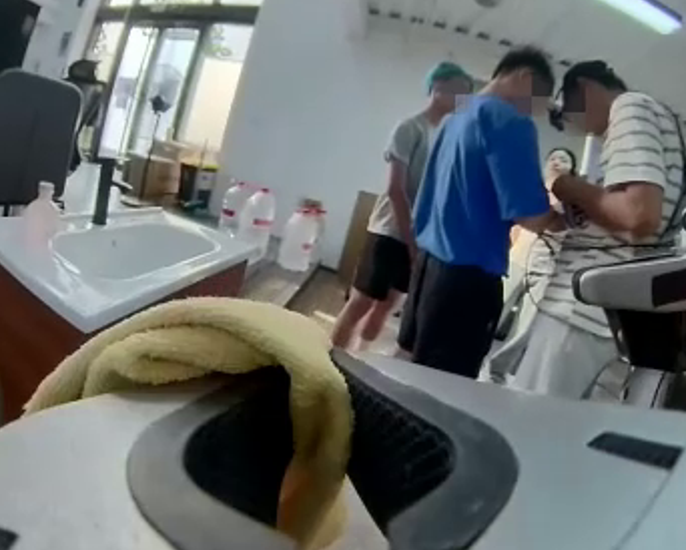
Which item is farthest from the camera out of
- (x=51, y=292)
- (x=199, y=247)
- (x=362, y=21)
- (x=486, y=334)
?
(x=362, y=21)

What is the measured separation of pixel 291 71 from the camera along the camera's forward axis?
9.269 ft

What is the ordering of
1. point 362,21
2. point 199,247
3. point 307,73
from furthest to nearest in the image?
1. point 307,73
2. point 362,21
3. point 199,247

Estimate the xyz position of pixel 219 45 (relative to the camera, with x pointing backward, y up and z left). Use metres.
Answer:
(-3.097, 3.046, 1.628)

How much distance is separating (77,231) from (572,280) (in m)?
1.21

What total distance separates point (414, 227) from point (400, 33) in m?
2.87

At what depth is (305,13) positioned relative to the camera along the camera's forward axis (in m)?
2.63

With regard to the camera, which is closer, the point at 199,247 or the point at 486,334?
the point at 199,247

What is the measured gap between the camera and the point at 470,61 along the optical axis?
2602 mm

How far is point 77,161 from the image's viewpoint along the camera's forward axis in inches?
56.13

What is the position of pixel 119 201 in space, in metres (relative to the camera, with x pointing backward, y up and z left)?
(-2.438, 0.626, 2.181)

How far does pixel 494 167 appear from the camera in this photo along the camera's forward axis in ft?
2.52

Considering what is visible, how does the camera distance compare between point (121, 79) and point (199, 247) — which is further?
point (121, 79)

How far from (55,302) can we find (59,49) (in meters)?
6.39

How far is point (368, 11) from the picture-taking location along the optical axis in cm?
243.2

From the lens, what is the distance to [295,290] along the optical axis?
2.21 meters

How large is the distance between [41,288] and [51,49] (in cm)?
657.6

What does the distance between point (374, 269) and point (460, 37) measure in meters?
2.94

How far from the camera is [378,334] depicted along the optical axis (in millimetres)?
1719

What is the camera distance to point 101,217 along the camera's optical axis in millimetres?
623

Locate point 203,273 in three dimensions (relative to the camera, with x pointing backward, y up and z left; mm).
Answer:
(-629, -7, 302)

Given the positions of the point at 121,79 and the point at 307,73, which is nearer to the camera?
the point at 307,73

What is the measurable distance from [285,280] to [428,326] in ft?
4.96
